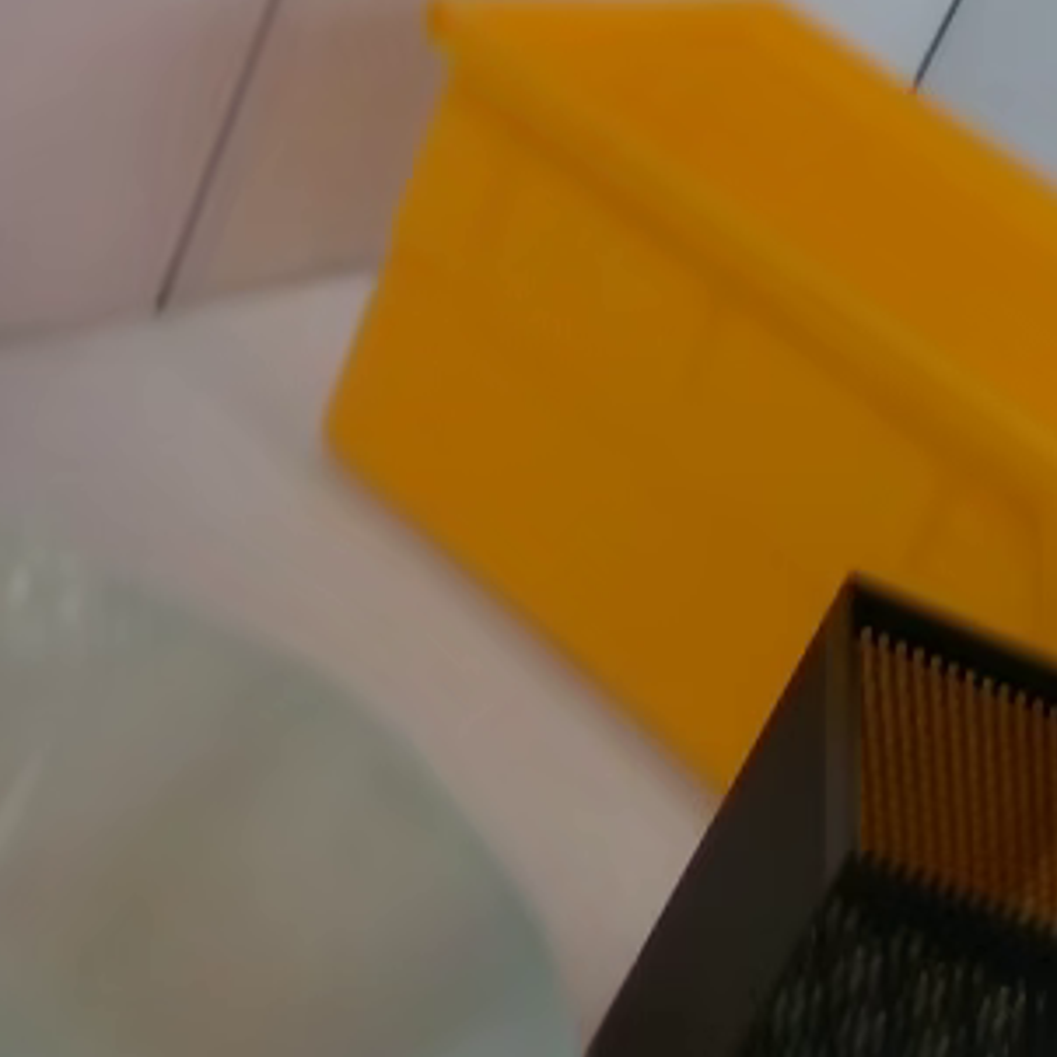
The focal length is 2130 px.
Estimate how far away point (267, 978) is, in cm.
33.4
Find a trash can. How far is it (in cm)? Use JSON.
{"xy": [796, 411], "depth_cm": 43.3}
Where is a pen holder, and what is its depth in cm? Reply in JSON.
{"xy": [971, 901], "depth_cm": 29.0}
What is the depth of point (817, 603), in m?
0.442
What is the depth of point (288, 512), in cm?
49.2
